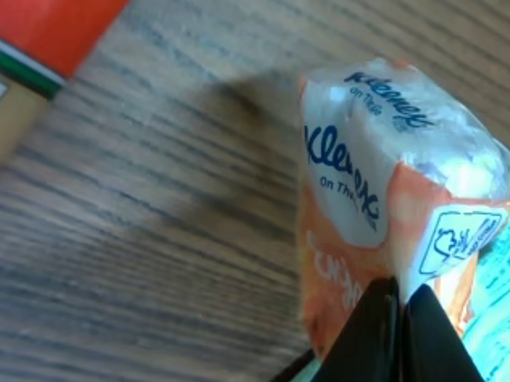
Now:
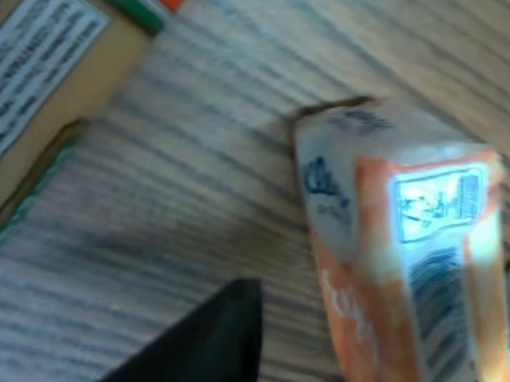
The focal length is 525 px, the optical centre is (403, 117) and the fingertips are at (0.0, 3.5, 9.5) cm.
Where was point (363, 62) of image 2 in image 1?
[247, 109]
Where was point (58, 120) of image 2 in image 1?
out of view
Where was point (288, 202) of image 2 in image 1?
[184, 230]
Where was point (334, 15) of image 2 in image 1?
[219, 70]
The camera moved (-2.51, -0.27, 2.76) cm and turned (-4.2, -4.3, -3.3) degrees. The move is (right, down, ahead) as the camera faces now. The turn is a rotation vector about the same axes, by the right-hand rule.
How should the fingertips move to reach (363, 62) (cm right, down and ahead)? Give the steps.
In image 1: (247, 109)
Lens distortion: small
Without the rotation = (247, 109) rotated by (4.2, 4.3, 3.3) degrees = (290, 63)
Shift in x = 290 − 363 = -73 px
Pixels from centre = 290 − 403 = -113 px
Depth = (focal length × move right − pixels from centre × move ahead) ÷ shift = (525 × (-2.51) − (-113) × 2.76) ÷ (-73) = (-1317.75 − (-311.88)) ÷ (-73) = -1005.87 ÷ (-73) = 13.8 cm
Right of the camera = (x − centre x) × depth ÷ focal length = (363 − 403) × 13.8 ÷ 525 = -1.1 cm
Down from the camera = (y − centre y) × depth ÷ focal length = (62 − 117) × 13.8 ÷ 525 = -1.4 cm
From the fingertips = (right, down, depth) − fingertips = (-1.1, -1.4, 13.8) − (0.0, 3.5, 9.5) = (-1.1, -4.9, 4.3) cm
Between the fingers? no
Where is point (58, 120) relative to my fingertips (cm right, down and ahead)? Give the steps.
In image 1: out of view, so can't triangulate
Depth ≈ 8.5 cm
Right of the camera = (x − centre x) × depth ÷ focal length = (58 − 403) × 8.5 ÷ 525 = -5.6 cm
Down from the camera = (y − centre y) × depth ÷ focal length = (120 − 117) × 8.5 ÷ 525 = 0.0 cm
From the fingertips = (right, down, depth) − fingertips = (-5.6, 0.0, 8.5) − (0.0, 3.5, 9.5) = (-5.6, -3.5, -1.0) cm
Between the fingers? no
